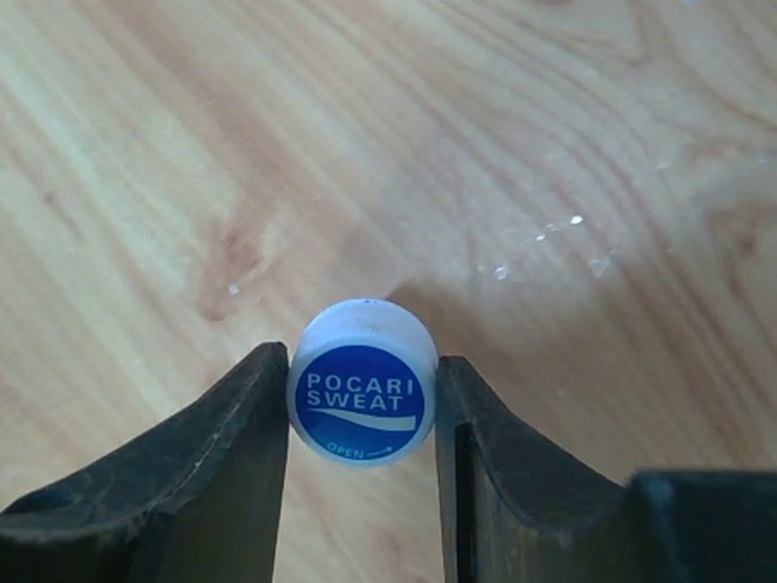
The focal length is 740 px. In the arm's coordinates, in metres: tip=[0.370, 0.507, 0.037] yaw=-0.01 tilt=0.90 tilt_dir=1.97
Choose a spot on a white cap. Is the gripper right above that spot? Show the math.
White cap: pixel (365, 356)
Where the gripper would land: (362, 363)
Gap right in the picture ~ 0.007 m
Gap up in the picture ~ 0.004 m
Picture right, in the arm's axes = (cos(yaw), sin(yaw)) = (cos(-0.01), sin(-0.01)) = (1.000, -0.010)
Picture up, in the arm's axes = (-sin(yaw), cos(yaw)) = (0.010, 1.000)
Move = gap right * picture right + gap up * picture up = 0.007 * (1.000, -0.010) + 0.004 * (0.010, 1.000) = (0.007, 0.004) m
Target = tip + move = (0.370, 0.507) + (0.007, 0.004) = (0.377, 0.511) m
Distance to move = sqrt(0.007**2 + 0.004**2) = 0.008 m
Lined up (within 0.02 m)? 0.008 < 0.02, so yes
